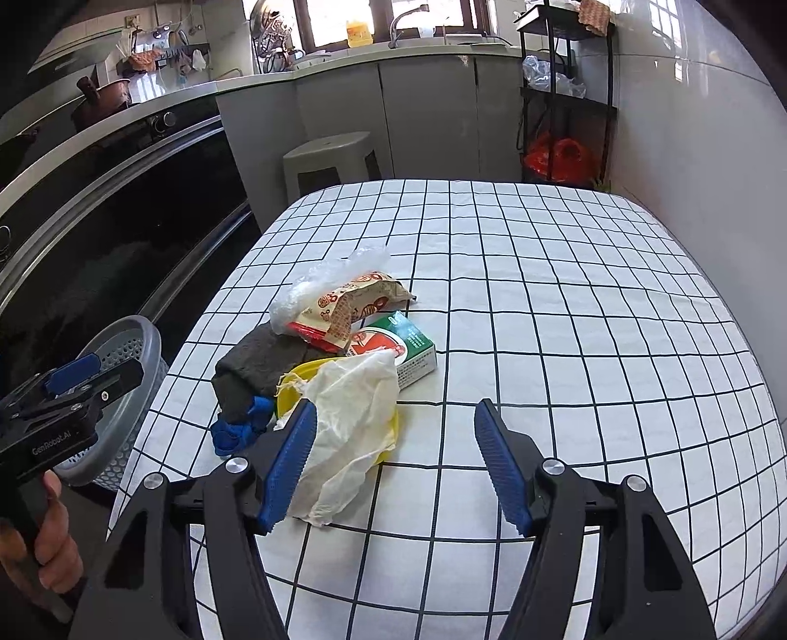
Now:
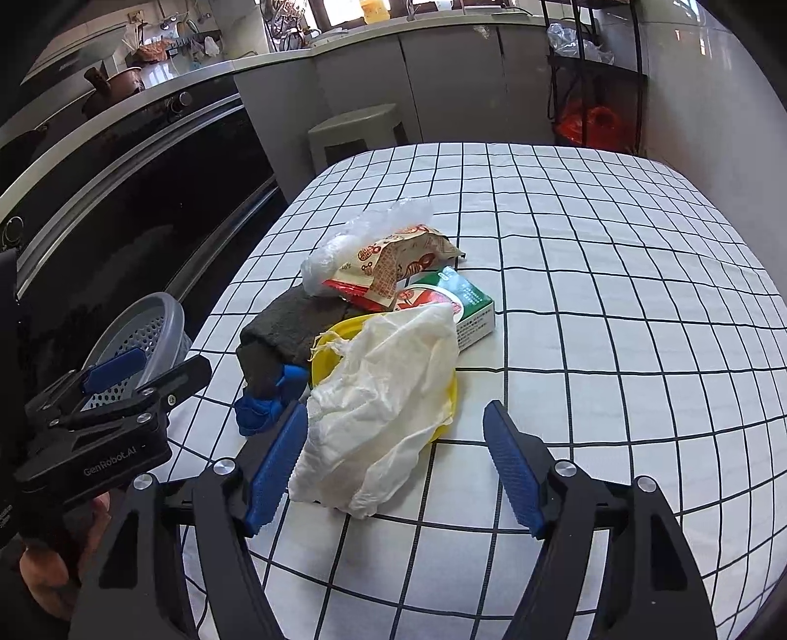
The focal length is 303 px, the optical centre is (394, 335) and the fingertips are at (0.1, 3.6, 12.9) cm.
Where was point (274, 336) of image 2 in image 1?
[245, 371]
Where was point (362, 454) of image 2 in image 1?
[317, 473]
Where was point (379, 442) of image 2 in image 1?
[331, 464]
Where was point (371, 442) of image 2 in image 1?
[325, 464]
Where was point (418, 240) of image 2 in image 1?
[372, 286]
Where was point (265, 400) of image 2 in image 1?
[237, 425]
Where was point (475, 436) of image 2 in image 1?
[417, 460]
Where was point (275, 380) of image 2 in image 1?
[246, 409]
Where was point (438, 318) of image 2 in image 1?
[381, 363]
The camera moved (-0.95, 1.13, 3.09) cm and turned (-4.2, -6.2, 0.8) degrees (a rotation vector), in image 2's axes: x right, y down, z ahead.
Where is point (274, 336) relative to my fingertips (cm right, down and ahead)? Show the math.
Same point in image 1: (245, 371)
Lens distortion: too large to triangulate
Estimated depth ≈ 18.7 cm
Right of the camera ≈ -7.9 cm
Down from the camera ≈ 0.1 cm
Offset = (right, down, depth) − fingertips = (-7.9, 0.1, 18.7) − (0.1, 3.6, 12.9) = (-8.0, -3.5, 5.8) cm
Between the fingers? no
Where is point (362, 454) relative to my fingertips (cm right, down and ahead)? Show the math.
Same point in image 1: (317, 473)
Lens distortion: too large to triangulate
Estimated depth ≈ 11.9 cm
Right of the camera ≈ -1.4 cm
Down from the camera ≈ 4.9 cm
Offset = (right, down, depth) − fingertips = (-1.4, 4.9, 11.9) − (0.1, 3.6, 12.9) = (-1.5, 1.3, -1.0) cm
Between the fingers? yes
